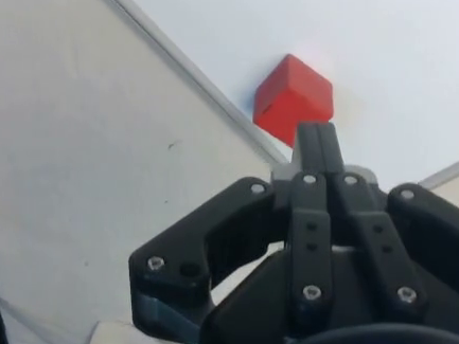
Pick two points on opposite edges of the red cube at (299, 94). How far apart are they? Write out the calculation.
Actual span ≈ 6.7 cm
Opposite edges: (271, 134), (316, 72)
Apparent span = √((316 - 271)² + (134 - 72)²) = 77 px
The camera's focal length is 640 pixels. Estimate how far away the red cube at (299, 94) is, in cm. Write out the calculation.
Depth = focal length × actual span / apparent span = 640 × 6.7 / 77 = 55.7 cm
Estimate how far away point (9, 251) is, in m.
0.762
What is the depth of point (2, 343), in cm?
90.6
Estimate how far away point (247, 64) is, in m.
0.565
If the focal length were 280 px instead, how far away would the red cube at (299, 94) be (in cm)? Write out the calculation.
Depth = focal length × actual span / apparent span = 280 × 6.7 / 77 = 24.4 cm
